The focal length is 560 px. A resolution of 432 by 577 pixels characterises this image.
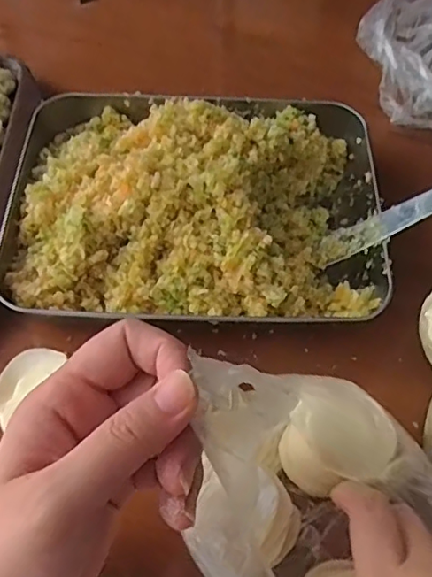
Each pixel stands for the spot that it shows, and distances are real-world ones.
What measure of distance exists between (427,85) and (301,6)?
20.73 inches

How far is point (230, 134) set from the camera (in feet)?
1.260

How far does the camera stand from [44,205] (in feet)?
1.252

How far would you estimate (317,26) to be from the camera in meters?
0.940

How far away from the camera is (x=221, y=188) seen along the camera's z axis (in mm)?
362

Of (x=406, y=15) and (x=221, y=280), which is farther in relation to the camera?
(x=406, y=15)

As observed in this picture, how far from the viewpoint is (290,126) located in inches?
17.19

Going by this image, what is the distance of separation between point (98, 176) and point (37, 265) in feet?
0.235

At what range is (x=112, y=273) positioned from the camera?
365 mm

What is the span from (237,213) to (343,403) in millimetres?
136

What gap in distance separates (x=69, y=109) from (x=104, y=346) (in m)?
0.298

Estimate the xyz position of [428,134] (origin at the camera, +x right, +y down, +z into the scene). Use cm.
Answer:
(19.3, -14.1, 50.8)

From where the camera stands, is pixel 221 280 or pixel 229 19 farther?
pixel 229 19

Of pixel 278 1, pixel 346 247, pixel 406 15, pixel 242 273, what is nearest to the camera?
pixel 242 273

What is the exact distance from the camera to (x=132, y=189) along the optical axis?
36.0 cm

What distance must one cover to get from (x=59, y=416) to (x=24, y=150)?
26.7 centimetres

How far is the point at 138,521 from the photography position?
34.7cm

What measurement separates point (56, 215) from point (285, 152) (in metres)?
0.164

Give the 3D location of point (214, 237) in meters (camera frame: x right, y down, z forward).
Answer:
(-0.001, -0.033, 0.361)

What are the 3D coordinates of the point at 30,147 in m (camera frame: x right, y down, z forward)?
(-0.137, -0.104, 0.419)

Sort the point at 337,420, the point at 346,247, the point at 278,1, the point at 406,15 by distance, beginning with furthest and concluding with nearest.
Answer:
the point at 278,1
the point at 406,15
the point at 346,247
the point at 337,420

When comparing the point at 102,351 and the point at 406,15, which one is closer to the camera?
the point at 102,351

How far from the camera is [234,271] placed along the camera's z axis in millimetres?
356
